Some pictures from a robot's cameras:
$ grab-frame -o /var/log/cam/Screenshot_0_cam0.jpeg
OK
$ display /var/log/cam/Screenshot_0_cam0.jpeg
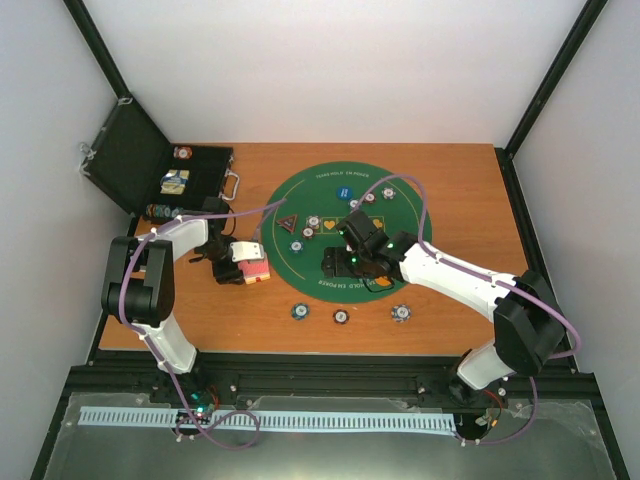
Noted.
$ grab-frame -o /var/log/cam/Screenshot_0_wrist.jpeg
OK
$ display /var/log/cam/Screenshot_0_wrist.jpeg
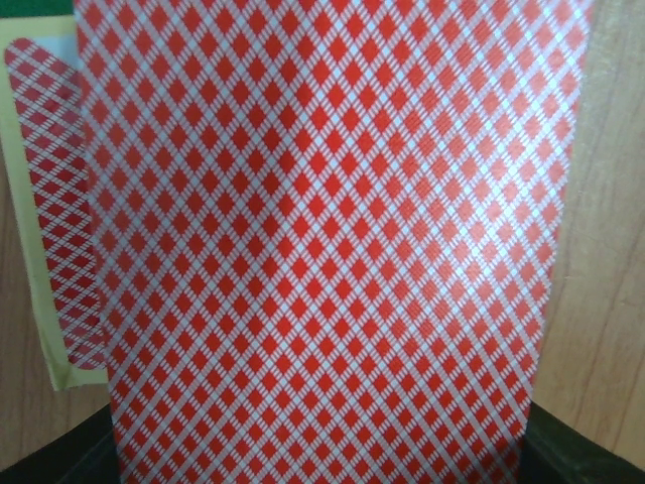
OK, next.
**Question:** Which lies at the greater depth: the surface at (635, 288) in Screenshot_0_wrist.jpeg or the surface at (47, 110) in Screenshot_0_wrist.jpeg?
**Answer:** The surface at (635, 288) in Screenshot_0_wrist.jpeg

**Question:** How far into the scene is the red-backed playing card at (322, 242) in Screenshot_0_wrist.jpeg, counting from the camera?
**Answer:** Approx. 5.6 cm

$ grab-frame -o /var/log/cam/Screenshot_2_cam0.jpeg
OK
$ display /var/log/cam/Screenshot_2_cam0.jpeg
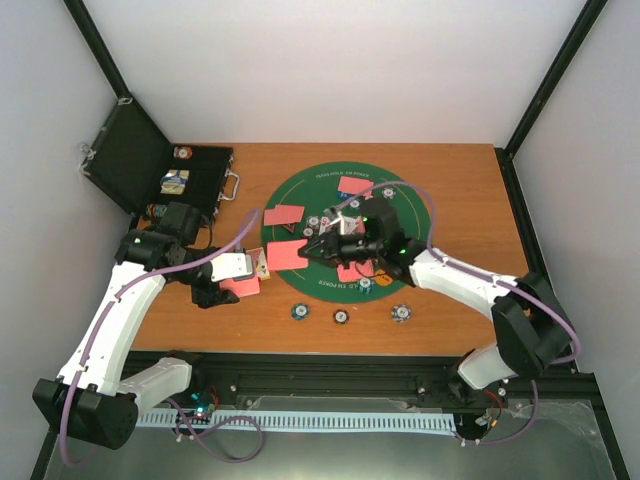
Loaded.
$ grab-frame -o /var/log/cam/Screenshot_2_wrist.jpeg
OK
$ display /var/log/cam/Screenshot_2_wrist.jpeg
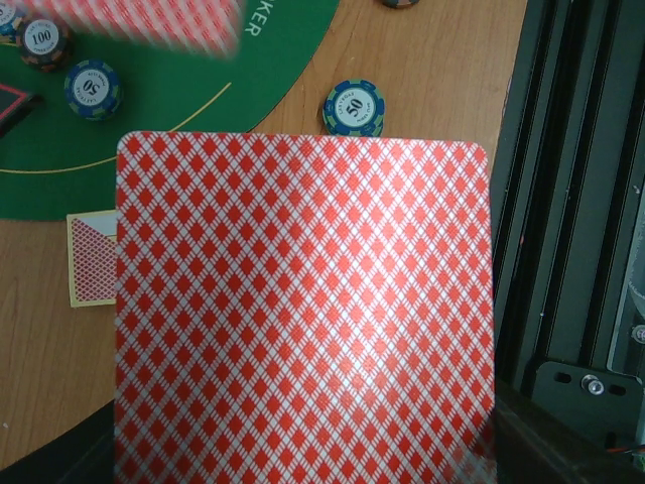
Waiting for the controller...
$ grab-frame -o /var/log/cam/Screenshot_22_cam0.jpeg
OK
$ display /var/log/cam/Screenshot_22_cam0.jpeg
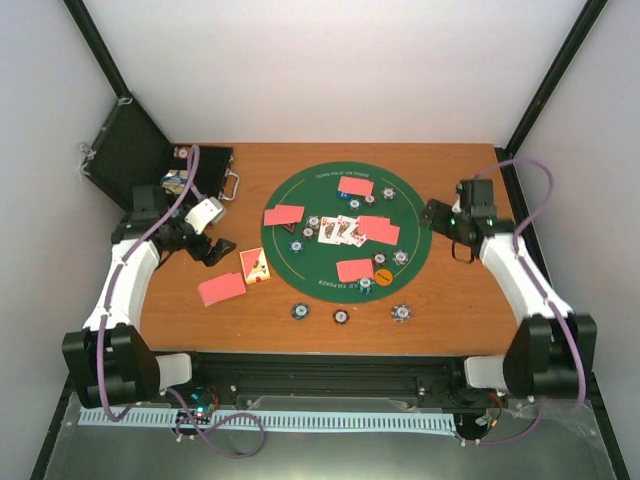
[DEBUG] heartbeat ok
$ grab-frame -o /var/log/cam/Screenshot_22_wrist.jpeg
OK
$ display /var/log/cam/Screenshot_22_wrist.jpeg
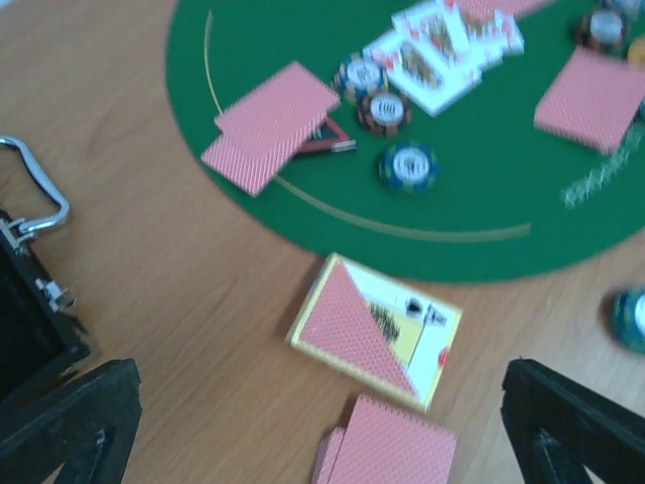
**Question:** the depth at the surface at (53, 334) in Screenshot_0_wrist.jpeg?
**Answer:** Approx. 7.1 cm

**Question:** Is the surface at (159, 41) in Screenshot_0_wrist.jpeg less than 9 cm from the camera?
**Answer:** Yes

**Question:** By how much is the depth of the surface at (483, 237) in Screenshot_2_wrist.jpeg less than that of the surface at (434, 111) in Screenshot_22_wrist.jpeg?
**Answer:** 25.6 cm

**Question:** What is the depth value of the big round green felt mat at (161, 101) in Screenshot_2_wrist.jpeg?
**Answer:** Approx. 28.7 cm

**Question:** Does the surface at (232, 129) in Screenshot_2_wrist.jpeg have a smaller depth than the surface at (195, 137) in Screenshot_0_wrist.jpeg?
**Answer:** No

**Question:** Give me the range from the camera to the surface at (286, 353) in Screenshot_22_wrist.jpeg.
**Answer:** Approx. 26.1 cm

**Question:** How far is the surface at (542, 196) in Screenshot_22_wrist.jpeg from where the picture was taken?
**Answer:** Approx. 29.6 cm

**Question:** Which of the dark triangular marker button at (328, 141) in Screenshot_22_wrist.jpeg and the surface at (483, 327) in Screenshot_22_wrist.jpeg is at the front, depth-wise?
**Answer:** The surface at (483, 327) in Screenshot_22_wrist.jpeg

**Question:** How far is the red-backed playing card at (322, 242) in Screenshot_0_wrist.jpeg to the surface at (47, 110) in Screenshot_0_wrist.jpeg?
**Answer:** Approx. 5.0 cm

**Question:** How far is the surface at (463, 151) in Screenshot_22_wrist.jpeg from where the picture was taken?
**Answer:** Approx. 31.2 cm

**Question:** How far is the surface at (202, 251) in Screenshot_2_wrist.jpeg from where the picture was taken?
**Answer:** Approx. 6.2 cm

